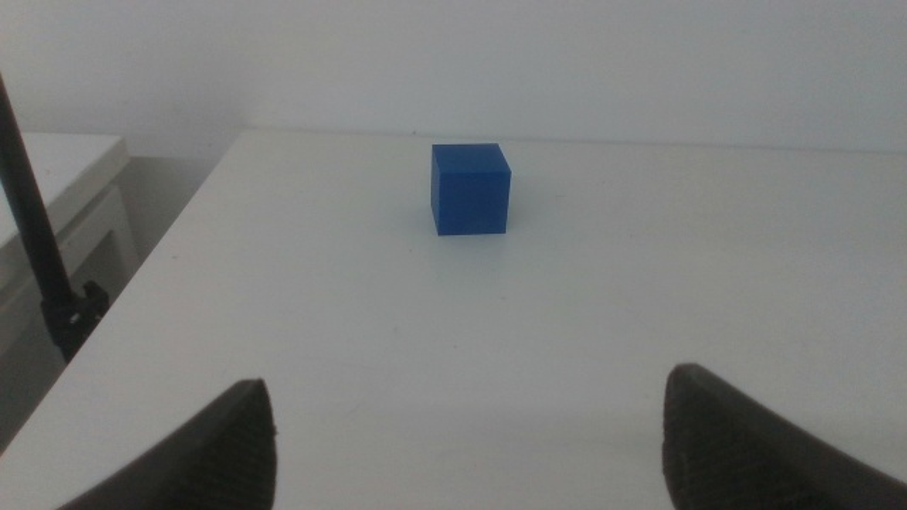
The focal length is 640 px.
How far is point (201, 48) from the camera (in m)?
0.59
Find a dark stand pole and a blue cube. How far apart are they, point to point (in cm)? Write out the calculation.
Dark stand pole: pixel (74, 312), depth: about 46.7 cm
Blue cube: pixel (471, 170), depth: about 44.3 cm
Gap in the image plane: about 30.4 cm
Depth gap = 46.7 - 44.3 = 2.4 cm
Total distance = sqrt(gap in the image plane^2 + depth gap^2) = sqrt(30.4^2 + 2.4^2) = 30.5 cm
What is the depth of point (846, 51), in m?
0.58
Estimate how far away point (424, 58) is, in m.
0.59
